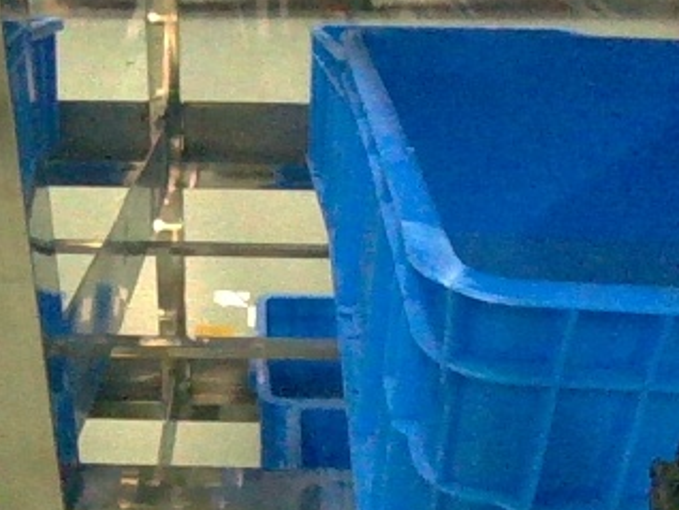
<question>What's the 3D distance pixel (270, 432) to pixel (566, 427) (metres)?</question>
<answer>Around 0.779 m</answer>
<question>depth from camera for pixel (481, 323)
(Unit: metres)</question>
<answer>Around 0.251 m</answer>
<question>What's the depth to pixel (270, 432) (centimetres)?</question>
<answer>Around 101.4 cm</answer>
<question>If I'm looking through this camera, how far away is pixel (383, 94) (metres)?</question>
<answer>Around 0.447 m</answer>
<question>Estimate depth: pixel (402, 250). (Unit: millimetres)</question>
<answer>Around 286 mm</answer>
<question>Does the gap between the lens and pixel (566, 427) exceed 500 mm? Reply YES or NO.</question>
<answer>NO</answer>
